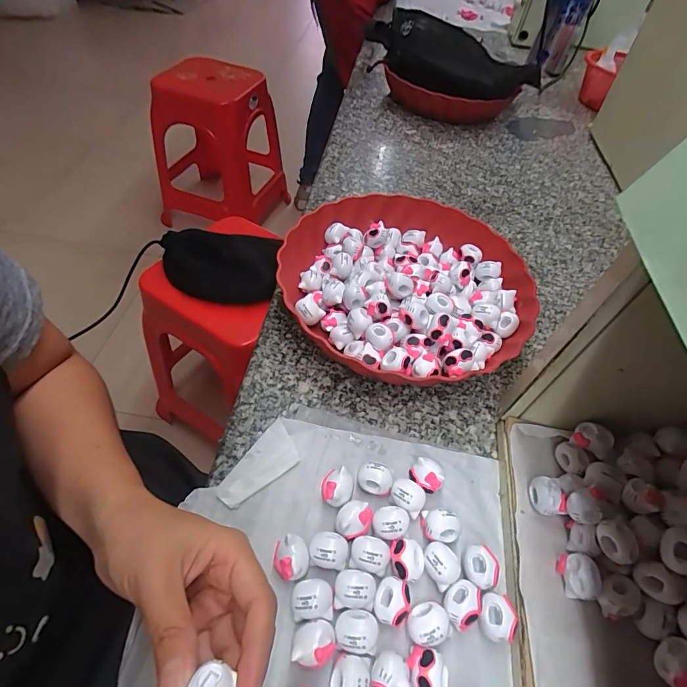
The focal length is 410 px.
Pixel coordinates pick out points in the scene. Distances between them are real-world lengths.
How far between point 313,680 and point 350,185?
539 mm

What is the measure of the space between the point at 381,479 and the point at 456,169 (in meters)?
0.518

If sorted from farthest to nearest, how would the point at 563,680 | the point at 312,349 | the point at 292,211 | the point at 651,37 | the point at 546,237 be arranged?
the point at 292,211, the point at 651,37, the point at 546,237, the point at 312,349, the point at 563,680

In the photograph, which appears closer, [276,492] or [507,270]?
[276,492]

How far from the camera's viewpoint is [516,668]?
0.779 ft

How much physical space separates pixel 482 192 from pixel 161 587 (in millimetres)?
591

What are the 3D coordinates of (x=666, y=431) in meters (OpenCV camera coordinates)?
(0.226, 0.061, 0.285)

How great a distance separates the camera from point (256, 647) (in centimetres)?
17.6

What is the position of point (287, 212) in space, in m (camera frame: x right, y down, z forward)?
(-0.278, -0.650, 2.017)

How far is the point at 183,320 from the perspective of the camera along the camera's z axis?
757 millimetres

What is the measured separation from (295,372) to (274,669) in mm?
209

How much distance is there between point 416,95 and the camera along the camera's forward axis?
0.701 m

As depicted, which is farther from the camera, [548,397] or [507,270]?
[507,270]

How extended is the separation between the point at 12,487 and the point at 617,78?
1.003 meters

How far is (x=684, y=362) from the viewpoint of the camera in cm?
23.6

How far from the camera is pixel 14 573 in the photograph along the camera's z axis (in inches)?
9.24

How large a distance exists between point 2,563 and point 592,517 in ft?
1.159

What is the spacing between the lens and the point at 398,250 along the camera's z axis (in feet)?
1.505

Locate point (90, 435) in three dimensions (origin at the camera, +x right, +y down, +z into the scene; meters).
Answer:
(-0.177, 0.064, 0.284)

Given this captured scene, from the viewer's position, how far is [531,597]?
256 mm

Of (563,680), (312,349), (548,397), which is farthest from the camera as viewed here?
(312,349)

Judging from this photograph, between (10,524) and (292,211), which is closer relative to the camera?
(10,524)

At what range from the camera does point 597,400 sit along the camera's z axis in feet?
0.934
